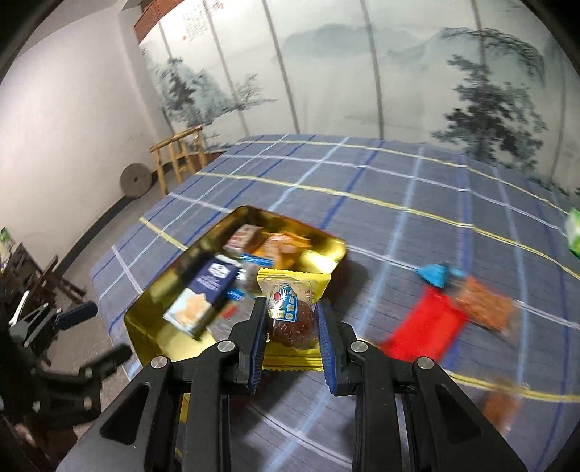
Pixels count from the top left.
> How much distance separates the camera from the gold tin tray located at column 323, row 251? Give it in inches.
10.5 inches
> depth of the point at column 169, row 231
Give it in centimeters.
41.6 centimeters
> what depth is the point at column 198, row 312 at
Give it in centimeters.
24.1 centimeters
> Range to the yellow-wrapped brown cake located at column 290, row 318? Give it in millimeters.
108 millimeters
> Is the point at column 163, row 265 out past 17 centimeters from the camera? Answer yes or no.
yes
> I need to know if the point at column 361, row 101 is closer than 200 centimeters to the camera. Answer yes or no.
yes
